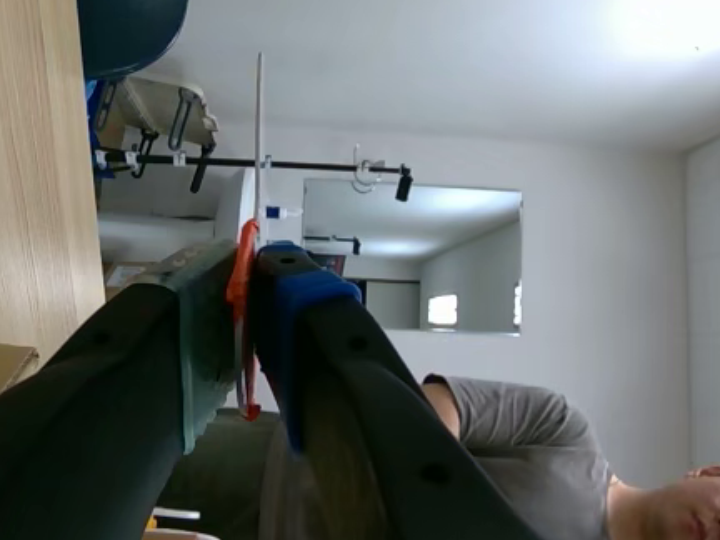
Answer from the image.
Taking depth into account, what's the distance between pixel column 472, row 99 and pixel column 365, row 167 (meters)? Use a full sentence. The direct distance between pixel column 472, row 99 and pixel column 365, row 167 works out to 0.597 m.
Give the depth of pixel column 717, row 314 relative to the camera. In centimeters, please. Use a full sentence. Pixel column 717, row 314 has a depth from the camera of 248.0 cm.
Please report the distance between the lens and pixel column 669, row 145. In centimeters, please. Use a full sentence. Pixel column 669, row 145 has a depth from the camera of 262.7 cm.
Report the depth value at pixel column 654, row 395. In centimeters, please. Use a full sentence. The range from the camera to pixel column 654, row 395 is 262.2 cm.
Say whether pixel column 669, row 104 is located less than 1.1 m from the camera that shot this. no
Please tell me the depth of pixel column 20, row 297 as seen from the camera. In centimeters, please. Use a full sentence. The camera sees pixel column 20, row 297 at a depth of 40.8 cm.
